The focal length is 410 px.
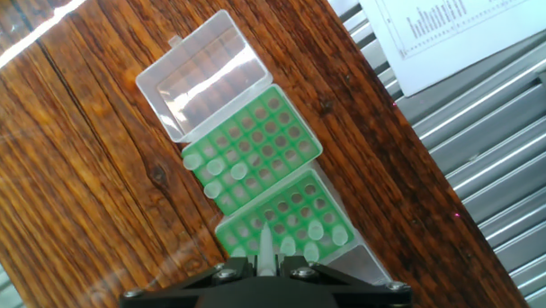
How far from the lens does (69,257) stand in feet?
1.974

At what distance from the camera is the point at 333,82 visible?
52.6 cm

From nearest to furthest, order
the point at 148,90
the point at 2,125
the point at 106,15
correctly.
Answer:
1. the point at 148,90
2. the point at 106,15
3. the point at 2,125

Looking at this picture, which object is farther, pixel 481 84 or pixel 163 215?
pixel 163 215

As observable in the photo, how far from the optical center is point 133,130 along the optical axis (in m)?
0.563

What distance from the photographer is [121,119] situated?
0.563 meters

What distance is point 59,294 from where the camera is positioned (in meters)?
0.611

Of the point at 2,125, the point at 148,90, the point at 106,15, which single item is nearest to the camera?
the point at 148,90

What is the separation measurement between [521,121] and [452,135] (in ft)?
0.278

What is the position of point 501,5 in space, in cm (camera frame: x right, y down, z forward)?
(27.7, -17.9, 49.2)

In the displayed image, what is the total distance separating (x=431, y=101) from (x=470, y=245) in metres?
0.197

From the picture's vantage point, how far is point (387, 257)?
1.813 feet

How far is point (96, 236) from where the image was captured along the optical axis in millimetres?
593

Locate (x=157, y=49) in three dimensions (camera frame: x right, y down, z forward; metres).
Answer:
(-0.154, -0.140, 0.543)

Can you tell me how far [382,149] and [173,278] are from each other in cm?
34.7

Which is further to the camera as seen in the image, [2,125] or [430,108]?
[2,125]

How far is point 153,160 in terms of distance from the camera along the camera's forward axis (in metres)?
0.567

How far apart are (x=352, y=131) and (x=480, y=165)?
170 millimetres

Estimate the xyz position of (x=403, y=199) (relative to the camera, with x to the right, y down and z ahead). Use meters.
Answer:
(0.173, 0.060, 0.539)

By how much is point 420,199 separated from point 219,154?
284 millimetres

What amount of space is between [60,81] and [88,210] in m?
0.185

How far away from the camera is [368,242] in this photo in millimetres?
552

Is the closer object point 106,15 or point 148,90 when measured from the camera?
point 148,90
